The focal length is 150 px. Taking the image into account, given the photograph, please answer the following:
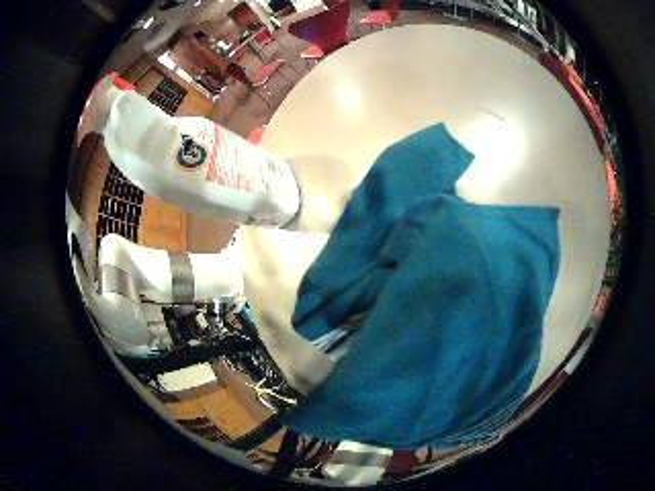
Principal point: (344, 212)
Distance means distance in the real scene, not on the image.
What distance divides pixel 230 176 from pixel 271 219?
0.064m

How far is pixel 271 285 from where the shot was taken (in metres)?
0.176

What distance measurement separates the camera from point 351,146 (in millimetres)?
191

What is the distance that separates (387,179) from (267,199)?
118 mm

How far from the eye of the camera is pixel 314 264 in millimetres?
149

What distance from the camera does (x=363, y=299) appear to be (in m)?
0.091

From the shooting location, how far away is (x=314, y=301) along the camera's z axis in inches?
4.40

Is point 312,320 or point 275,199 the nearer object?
point 312,320

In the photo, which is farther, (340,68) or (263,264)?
(340,68)

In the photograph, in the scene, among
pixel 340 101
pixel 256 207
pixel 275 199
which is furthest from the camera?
pixel 340 101

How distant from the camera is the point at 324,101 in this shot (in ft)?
0.764

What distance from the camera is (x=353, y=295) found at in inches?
3.76

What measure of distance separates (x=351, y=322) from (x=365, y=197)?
0.106 metres

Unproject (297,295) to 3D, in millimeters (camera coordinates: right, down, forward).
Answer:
(-47, 86, 127)

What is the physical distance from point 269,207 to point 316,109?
18.8cm

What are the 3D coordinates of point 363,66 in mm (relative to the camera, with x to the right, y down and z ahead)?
(29, -267, 235)

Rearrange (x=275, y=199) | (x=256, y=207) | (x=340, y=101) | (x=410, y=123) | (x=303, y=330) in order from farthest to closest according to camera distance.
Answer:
(x=340, y=101) → (x=410, y=123) → (x=275, y=199) → (x=256, y=207) → (x=303, y=330)

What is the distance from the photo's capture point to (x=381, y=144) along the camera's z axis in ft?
0.588

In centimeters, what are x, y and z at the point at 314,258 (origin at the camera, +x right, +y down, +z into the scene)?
(-3.9, 6.3, 16.8)

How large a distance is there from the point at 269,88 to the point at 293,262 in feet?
8.349

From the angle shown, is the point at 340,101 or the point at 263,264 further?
the point at 340,101

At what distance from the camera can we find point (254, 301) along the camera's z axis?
17.8 centimetres

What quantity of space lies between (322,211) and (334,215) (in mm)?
17
